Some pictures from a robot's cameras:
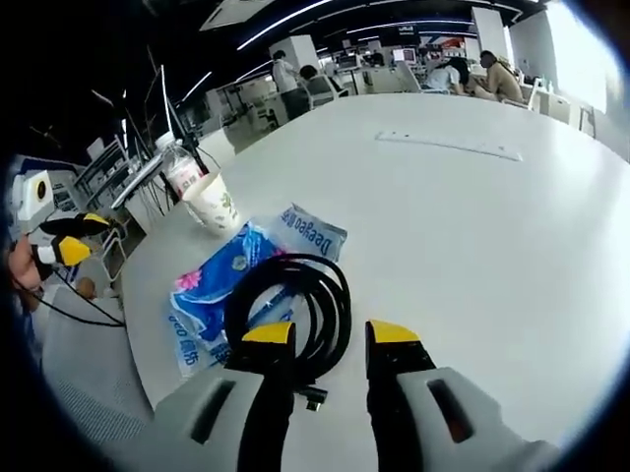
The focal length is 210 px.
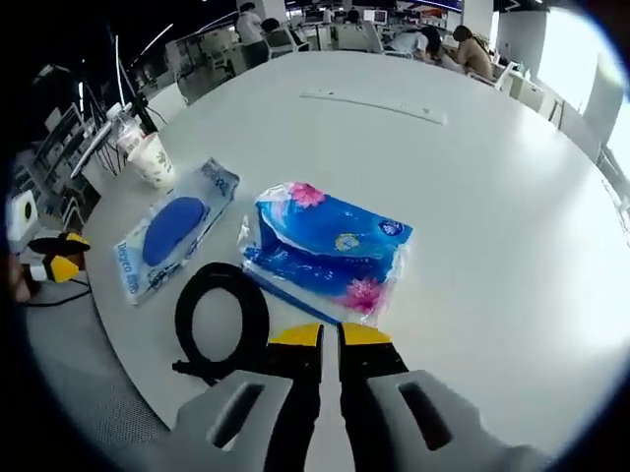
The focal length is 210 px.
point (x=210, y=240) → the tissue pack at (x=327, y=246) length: 13.1 centimeters
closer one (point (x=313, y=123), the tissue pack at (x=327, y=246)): The tissue pack at (x=327, y=246)
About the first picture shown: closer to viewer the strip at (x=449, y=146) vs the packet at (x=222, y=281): The packet
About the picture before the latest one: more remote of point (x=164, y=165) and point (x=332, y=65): Point (x=332, y=65)
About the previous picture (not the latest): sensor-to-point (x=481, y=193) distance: 20.2 centimeters
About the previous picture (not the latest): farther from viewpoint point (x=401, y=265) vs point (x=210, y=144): Point (x=210, y=144)
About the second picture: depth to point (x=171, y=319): 15.6 centimeters
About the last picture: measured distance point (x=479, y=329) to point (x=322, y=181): 22.4 centimeters
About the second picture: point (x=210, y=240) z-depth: 20.2 centimeters
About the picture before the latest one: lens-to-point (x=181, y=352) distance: 13.7 centimeters
